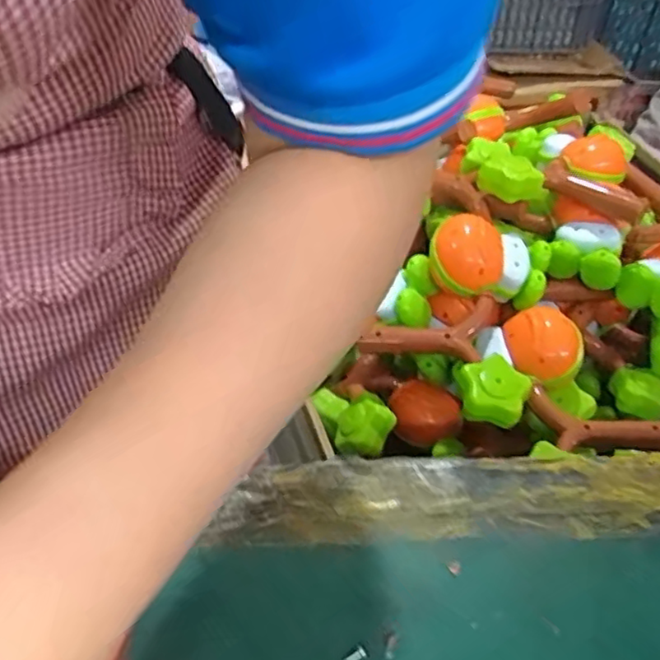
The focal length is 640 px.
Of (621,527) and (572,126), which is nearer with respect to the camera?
(621,527)

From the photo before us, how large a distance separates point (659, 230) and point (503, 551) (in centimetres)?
66.3

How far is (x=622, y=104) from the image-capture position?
165.9cm

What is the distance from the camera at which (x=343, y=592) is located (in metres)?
0.281

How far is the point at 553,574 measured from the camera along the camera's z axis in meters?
0.290

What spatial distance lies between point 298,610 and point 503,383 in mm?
407

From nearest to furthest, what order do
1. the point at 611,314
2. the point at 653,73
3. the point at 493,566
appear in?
the point at 493,566 < the point at 611,314 < the point at 653,73

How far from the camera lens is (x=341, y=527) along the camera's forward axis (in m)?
0.305

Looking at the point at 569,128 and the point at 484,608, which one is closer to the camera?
the point at 484,608

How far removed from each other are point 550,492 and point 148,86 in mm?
295

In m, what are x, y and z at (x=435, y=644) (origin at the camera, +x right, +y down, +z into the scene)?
(0.044, 0.130, 0.266)

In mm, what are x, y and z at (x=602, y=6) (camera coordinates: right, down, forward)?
(622, -736, 1469)

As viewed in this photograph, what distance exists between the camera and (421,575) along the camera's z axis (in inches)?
11.35

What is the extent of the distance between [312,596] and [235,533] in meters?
0.047

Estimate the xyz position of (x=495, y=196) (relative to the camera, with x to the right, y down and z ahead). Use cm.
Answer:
(19.0, -15.3, 73.9)

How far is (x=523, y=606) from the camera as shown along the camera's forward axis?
0.279 meters

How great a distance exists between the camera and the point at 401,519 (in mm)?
309

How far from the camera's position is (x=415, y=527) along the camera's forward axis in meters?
0.307

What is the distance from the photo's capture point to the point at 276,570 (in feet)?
0.942

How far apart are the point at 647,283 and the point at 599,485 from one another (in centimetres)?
45.9

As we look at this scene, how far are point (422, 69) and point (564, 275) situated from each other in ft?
2.061

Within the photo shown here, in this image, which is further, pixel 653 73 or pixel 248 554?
pixel 653 73

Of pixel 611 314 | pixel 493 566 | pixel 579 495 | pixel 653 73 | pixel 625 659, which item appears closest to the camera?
pixel 625 659
